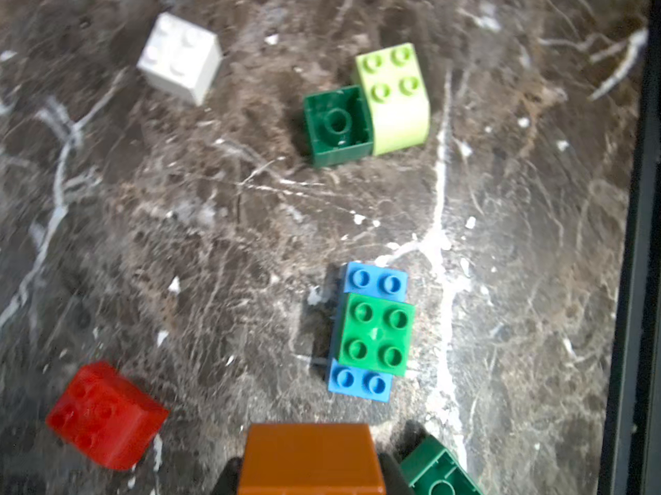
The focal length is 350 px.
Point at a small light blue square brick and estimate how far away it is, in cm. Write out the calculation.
Pixel: (357, 382)
Edges: (329, 374), (391, 387)
Size in pixels = √((391 − 329)² + (387 − 374)²) = 63 px
True size ≈ 3.1 cm
Depth = focal length × true size / size in pixels = 350 × 3.1 / 63 = 17.2 cm
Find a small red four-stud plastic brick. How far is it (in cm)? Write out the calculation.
Pixel: (105, 415)
Edges: (67, 387), (147, 446)
Size in pixels = √((147 − 67)² + (446 − 387)²) = 99 px
True size ≈ 4.9 cm
Depth = focal length × true size / size in pixels = 350 × 4.9 / 99 = 17.3 cm
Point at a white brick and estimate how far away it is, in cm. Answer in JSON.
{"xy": [181, 56], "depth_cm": 18.9}
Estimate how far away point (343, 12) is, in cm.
21.5
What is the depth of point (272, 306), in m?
0.200
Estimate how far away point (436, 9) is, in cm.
21.6
